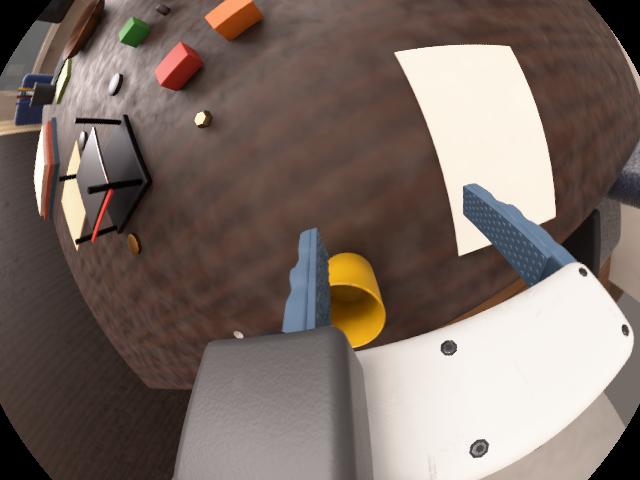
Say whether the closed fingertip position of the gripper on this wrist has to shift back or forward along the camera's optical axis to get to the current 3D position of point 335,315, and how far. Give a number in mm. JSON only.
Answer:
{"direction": "forward", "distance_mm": 83}

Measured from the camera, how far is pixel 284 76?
189mm

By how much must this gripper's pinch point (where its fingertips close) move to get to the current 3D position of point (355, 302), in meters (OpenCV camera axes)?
(0.038, 0.071, 0.102)

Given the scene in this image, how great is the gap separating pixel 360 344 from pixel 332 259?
0.092 meters

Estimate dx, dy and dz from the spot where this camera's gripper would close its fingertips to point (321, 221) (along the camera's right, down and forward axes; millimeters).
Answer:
(-1, -20, 95)

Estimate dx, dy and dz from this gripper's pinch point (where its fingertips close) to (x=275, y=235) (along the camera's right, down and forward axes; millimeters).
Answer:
(-53, -6, 108)

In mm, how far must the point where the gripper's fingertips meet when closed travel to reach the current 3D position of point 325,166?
108

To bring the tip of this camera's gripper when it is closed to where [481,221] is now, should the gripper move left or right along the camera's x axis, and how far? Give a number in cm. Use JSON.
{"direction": "right", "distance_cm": 9.2}

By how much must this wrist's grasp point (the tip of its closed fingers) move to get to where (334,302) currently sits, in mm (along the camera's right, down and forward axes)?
(14, 71, 102)

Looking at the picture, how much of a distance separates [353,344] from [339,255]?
9.4 cm

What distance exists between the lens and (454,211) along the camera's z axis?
20.1 cm

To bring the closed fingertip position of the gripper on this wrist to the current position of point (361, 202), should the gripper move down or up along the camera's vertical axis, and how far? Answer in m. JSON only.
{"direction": "up", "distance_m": 0.039}

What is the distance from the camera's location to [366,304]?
22.2 cm

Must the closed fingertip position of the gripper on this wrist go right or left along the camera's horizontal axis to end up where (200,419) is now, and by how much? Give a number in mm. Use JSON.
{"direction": "left", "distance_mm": 23}

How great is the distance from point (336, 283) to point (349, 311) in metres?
0.083

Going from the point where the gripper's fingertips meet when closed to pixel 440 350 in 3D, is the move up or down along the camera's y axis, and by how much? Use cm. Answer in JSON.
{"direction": "down", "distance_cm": 2.6}

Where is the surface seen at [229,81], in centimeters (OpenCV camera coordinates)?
(-11.0, -19.2, 19.7)

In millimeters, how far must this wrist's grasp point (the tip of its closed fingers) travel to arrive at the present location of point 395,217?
114

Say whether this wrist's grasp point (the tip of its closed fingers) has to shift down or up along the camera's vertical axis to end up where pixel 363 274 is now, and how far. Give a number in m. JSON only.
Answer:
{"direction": "down", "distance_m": 0.029}

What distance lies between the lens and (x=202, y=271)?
0.921 feet
